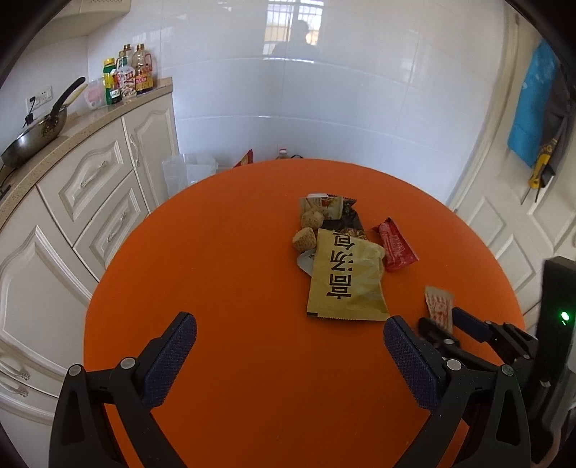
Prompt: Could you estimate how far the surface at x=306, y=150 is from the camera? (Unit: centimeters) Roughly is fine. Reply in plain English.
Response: It's about 119 centimetres away.

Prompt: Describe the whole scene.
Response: A large orange table fills the middle of a kitchen, with a cluster of small items including a gold-coloured packet with dark lettering and a red packet. White panelled cabinets and a counter holding a pan and bottles are on the left, with white tiles behind. Black gripper parts show along the bottom edge, and something blue hangs at the upper right.

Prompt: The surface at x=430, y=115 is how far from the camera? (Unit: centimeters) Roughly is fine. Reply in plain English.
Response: Depth: 90 centimetres.

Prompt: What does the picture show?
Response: A wrist or gripper camera looks over an orange table with a small pile of packets and other items on it, in a kitchen with white cabinets.

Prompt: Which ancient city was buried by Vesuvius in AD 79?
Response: Pompeii, along with Herculaneum

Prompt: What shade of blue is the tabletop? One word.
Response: Orange

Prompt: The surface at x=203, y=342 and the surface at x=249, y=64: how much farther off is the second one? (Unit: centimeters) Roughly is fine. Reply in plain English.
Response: About 60 centimetres.

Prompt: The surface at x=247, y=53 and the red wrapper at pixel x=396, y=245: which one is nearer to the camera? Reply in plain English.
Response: Looks like the red wrapper at pixel x=396, y=245.

